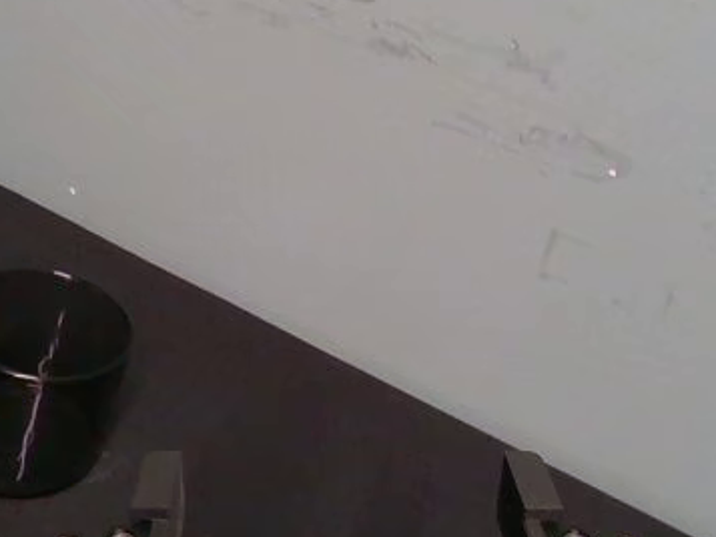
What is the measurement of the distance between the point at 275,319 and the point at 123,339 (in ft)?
0.537

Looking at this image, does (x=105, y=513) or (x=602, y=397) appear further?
(x=602, y=397)

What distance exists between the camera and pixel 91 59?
0.432 metres

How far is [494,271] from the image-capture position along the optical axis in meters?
0.424

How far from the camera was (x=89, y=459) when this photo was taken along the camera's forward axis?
29.4 cm

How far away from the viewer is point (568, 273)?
1.361 feet

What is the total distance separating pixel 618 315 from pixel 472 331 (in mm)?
76

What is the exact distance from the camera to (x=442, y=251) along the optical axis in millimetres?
427

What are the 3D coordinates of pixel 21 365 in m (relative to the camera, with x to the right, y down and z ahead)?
(-0.139, 0.040, 0.319)

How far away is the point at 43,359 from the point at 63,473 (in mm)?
57

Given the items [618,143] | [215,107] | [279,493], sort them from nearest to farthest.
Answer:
[279,493] < [618,143] < [215,107]

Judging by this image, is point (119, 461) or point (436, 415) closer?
point (119, 461)

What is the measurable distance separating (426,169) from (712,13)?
0.488 feet

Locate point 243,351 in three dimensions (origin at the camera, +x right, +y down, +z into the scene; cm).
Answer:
(-6.1, 4.4, 42.1)

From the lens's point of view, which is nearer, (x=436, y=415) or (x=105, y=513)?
(x=105, y=513)

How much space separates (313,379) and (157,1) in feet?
0.718

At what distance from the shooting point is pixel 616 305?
41.4 centimetres

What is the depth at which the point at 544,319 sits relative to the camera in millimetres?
428

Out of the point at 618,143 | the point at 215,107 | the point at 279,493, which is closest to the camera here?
the point at 279,493

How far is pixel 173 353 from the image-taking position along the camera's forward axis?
396 mm

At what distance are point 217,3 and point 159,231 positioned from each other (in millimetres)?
139

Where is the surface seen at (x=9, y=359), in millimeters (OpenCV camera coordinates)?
(-142, 37, 315)

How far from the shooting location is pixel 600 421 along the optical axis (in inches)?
17.39
